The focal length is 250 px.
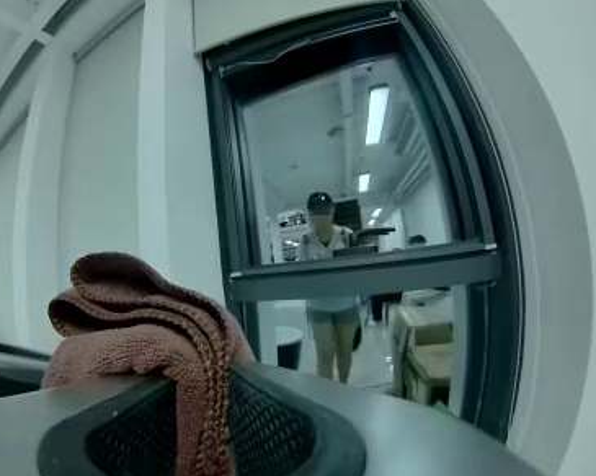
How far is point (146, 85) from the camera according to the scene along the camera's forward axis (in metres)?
0.515

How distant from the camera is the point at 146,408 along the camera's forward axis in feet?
0.192

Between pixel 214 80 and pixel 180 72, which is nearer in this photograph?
pixel 180 72

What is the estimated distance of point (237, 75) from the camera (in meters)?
0.822

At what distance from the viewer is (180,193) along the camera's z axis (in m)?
0.518

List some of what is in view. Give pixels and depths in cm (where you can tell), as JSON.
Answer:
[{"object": "glass", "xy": [356, 173]}, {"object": "cloth", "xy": [137, 318], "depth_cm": 8.0}]

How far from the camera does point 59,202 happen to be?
32.53 inches

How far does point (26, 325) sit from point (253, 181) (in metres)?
1.204

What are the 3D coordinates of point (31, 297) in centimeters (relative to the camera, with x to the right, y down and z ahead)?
(-112.9, 27.4, 63.9)

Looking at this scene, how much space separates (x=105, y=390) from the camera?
2.07 inches

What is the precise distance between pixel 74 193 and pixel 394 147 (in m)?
3.958

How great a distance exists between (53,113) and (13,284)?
0.968 m

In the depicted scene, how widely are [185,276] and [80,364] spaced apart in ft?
1.542

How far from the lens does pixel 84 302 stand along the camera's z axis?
2.88 inches

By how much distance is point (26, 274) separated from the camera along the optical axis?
63.3cm

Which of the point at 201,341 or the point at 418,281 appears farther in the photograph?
the point at 418,281

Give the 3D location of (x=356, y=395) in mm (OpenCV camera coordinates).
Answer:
(21, 49, 73)

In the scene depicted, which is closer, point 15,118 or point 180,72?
point 180,72
